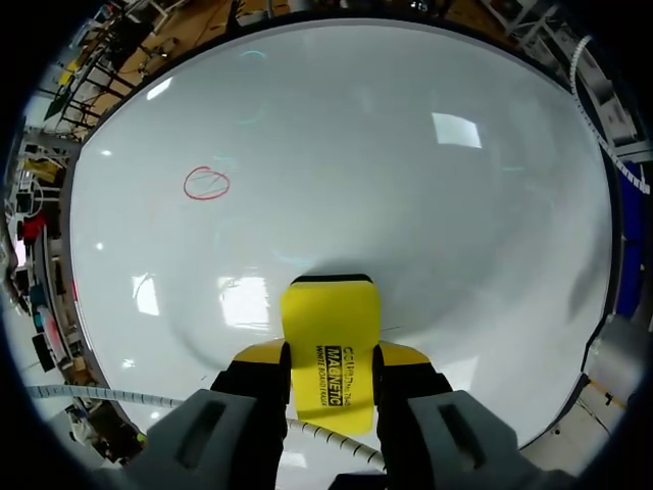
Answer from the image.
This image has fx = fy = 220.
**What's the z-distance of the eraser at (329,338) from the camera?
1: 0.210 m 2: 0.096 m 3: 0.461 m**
2: 0.096 m

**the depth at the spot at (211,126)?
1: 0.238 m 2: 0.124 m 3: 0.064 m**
2: 0.124 m

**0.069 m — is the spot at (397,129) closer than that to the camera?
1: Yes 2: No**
2: No

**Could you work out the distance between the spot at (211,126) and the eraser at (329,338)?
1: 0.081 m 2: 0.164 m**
2: 0.164 m

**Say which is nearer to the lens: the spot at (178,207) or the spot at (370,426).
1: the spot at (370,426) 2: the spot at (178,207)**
1: the spot at (370,426)

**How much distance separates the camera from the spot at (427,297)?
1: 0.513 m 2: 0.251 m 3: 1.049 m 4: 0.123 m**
4: 0.123 m

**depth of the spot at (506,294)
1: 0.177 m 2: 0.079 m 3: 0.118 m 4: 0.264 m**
3: 0.118 m

